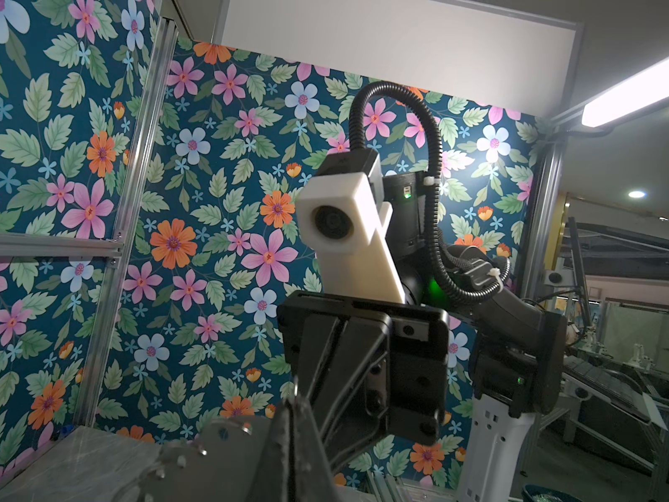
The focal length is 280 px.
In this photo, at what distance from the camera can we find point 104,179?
1.824 feet

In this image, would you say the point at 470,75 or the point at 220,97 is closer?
the point at 220,97

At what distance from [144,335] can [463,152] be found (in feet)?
3.05

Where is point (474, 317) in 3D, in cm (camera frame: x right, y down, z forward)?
(15.7, 7.1, 34.8)

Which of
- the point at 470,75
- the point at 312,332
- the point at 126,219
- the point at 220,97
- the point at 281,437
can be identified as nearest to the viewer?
the point at 281,437

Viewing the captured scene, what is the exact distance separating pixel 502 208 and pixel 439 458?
2.058ft

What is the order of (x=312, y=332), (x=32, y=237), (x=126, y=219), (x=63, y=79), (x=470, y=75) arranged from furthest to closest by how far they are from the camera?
(x=470, y=75), (x=126, y=219), (x=63, y=79), (x=32, y=237), (x=312, y=332)

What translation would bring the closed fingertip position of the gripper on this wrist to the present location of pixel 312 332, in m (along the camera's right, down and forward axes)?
(0.001, -0.009, 0.067)

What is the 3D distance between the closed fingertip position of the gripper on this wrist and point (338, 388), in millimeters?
41

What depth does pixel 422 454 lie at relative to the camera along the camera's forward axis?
76.4cm

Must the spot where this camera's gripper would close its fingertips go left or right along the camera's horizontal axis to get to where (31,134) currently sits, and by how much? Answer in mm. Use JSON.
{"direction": "left", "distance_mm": 461}

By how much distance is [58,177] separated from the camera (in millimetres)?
439

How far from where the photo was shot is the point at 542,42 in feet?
2.75

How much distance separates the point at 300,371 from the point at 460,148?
30.96 inches

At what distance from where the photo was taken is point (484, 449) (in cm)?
42.9

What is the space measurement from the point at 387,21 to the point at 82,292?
988 millimetres

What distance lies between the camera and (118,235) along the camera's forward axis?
61.6cm

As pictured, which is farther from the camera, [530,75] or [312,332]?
[530,75]

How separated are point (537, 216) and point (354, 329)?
807 mm

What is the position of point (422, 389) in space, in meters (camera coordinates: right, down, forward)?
(0.048, 0.072, 0.164)

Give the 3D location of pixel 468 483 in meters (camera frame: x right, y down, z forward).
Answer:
(0.188, 0.312, 0.431)

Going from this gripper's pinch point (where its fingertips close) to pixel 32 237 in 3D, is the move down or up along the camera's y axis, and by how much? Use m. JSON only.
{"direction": "up", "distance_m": 0.073}

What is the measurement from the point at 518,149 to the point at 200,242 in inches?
33.57

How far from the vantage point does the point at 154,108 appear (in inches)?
25.76

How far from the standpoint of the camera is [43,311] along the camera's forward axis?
0.46 metres

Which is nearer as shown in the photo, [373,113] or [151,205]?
[151,205]

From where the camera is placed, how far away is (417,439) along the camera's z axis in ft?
0.53
